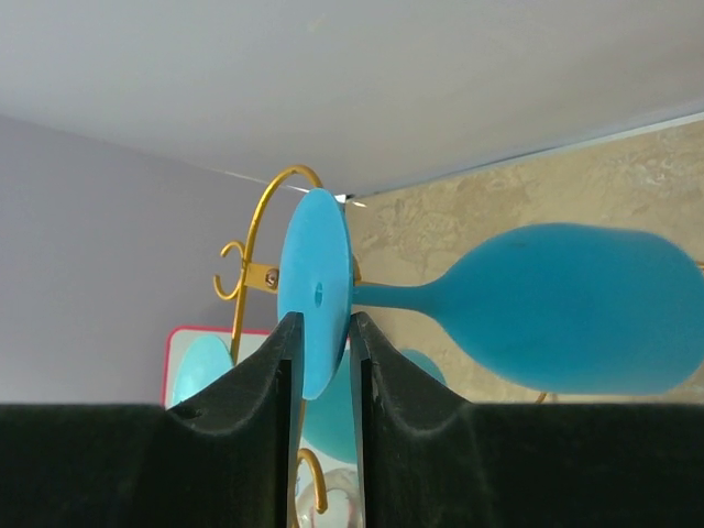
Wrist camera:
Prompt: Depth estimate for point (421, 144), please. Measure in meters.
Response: Roughly 0.540 meters

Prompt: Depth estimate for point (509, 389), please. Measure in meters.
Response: Roughly 0.499 meters

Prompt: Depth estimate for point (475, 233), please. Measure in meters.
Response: Roughly 0.571 meters

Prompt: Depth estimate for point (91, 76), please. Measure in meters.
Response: Roughly 0.443 meters

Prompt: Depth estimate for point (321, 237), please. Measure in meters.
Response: Roughly 0.175 meters

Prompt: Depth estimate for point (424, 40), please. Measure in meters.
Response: Roughly 0.333 meters

